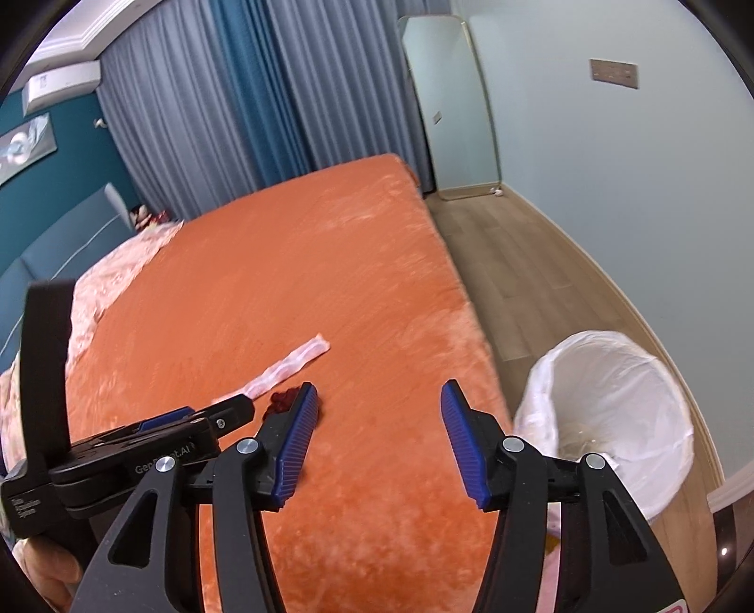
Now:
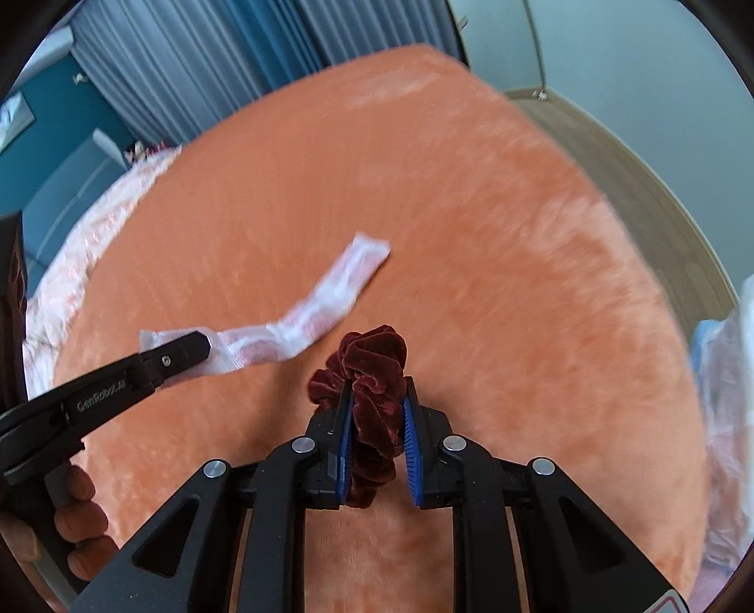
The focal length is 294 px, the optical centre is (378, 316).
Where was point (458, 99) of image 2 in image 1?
[393, 231]
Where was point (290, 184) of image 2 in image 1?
[276, 293]
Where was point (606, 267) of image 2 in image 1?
[441, 350]
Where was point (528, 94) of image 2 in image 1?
[486, 190]
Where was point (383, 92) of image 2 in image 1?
[346, 218]
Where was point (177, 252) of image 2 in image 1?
[193, 327]
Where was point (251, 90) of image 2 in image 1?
[248, 181]
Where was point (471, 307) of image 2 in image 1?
[361, 372]
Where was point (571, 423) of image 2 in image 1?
[400, 423]
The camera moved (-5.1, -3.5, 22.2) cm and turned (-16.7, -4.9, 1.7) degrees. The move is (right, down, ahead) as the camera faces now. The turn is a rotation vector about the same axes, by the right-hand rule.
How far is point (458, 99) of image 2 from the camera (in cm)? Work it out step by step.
In image 1: (393, 231)
Lens distortion: too large to triangulate
Depth by eye ≈ 37.6 cm
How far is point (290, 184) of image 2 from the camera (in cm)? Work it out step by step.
In image 1: (276, 293)
Lens distortion: too large to triangulate
Depth by eye ≈ 37.3 cm
